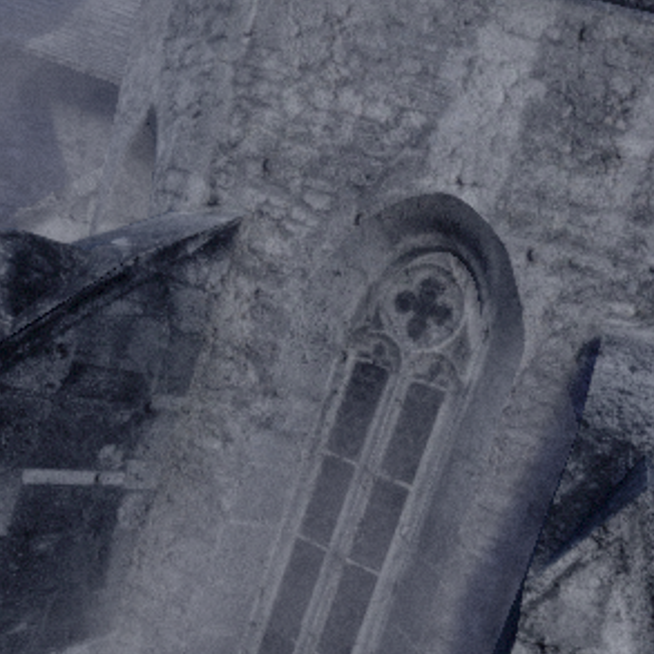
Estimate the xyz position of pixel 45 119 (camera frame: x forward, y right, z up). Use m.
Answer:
(10.16, -3.50, 2.52)

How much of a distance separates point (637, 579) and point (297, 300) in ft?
8.23

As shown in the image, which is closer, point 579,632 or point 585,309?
point 579,632

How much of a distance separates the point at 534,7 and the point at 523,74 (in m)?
0.33

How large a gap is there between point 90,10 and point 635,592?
10367 mm

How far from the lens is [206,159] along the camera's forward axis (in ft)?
15.2

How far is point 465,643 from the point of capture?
12.3ft

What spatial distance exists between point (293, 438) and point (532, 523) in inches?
60.6

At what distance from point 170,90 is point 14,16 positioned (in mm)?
6120

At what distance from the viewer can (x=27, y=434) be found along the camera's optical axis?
3.86 meters

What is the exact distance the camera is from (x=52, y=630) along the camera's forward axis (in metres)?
4.21

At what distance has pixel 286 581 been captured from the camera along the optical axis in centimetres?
448

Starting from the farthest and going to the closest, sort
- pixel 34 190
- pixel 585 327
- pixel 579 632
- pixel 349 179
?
pixel 34 190
pixel 349 179
pixel 585 327
pixel 579 632

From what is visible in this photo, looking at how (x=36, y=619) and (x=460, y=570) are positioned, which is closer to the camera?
(x=460, y=570)

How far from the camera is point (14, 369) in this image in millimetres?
3746

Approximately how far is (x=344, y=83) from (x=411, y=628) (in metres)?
3.12

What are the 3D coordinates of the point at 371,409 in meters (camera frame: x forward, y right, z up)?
(4.35, 0.29, -0.53)

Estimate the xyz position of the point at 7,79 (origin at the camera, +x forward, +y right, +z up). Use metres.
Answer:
(10.27, -3.97, 3.01)

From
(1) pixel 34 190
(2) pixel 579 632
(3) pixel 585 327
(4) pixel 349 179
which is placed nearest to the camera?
(2) pixel 579 632

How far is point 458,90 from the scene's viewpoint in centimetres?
404

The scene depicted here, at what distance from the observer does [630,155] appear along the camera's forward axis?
3.68 metres

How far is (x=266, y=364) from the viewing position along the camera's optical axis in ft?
14.2

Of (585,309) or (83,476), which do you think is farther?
(83,476)
